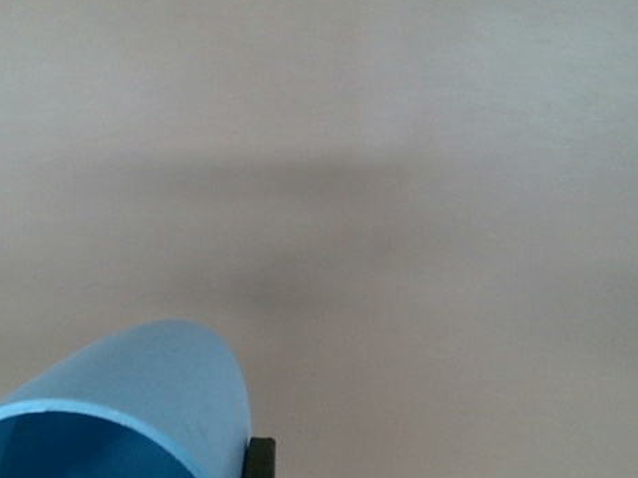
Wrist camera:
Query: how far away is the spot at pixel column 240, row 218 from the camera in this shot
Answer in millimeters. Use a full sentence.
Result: The camera is separated from the spot at pixel column 240, row 218 by 451 mm.
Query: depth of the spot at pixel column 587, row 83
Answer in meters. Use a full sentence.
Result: Relative to the camera, the spot at pixel column 587, row 83 sits at a depth of 0.379 m.
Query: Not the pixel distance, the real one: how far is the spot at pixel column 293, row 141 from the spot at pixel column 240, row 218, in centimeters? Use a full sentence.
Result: The actual distance between the spot at pixel column 293, row 141 and the spot at pixel column 240, row 218 is close to 7.9 cm.
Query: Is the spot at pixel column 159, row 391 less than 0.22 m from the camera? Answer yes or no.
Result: Yes
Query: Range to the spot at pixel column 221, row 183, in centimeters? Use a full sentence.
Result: Along the camera's viewing axis, the spot at pixel column 221, row 183 is 44.7 cm out.
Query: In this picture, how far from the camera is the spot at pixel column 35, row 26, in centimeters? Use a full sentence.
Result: The spot at pixel column 35, row 26 has a depth from the camera of 45.2 cm.
